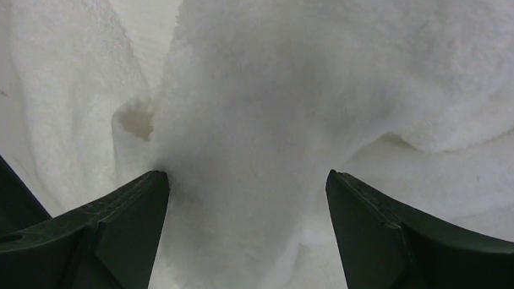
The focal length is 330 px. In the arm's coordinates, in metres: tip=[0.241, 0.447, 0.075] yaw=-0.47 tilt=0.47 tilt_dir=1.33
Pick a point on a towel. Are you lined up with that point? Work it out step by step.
Towel: pixel (275, 84)
Where the gripper would land: (242, 168)
Gap right in the image ≈ 0.013 m
Gap up in the image ≈ 0.038 m
Image right, in the arm's axes = (cos(yaw), sin(yaw)) = (cos(-0.47), sin(-0.47)) = (0.892, -0.453)
Image up, in the arm's axes = (-sin(yaw), cos(yaw)) = (0.453, 0.892)
Move = gap right × image right + gap up × image up = 0.013 × (0.892, -0.453) + 0.038 × (0.453, 0.892) = (0.029, 0.028) m
New position = tip + move = (0.241, 0.447) + (0.029, 0.028) = (0.270, 0.475) m
Distance to move = √(0.029² + 0.028²) = 0.040 m
Lined up (within 0.02 m)? 0.040 ≥ 0.02, so no
